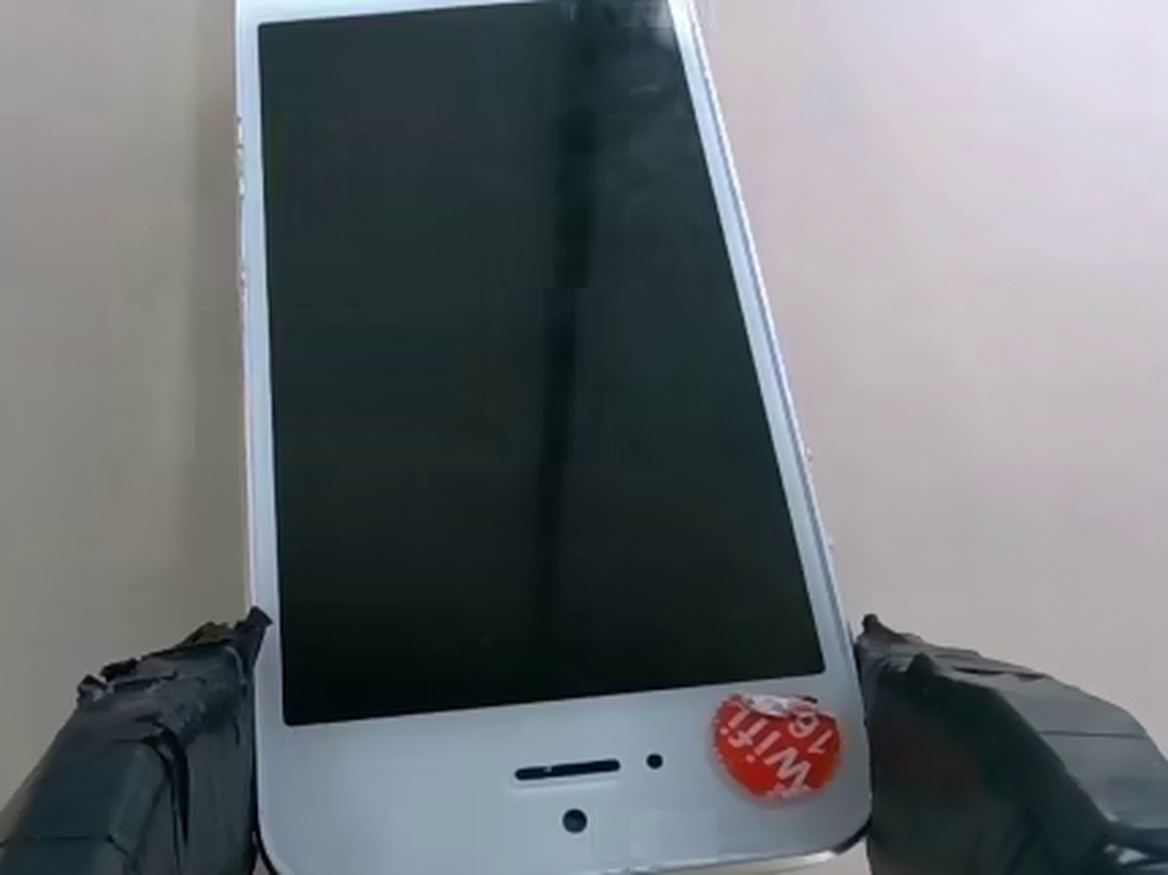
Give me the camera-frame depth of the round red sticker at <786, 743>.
About 4 inches from the camera.

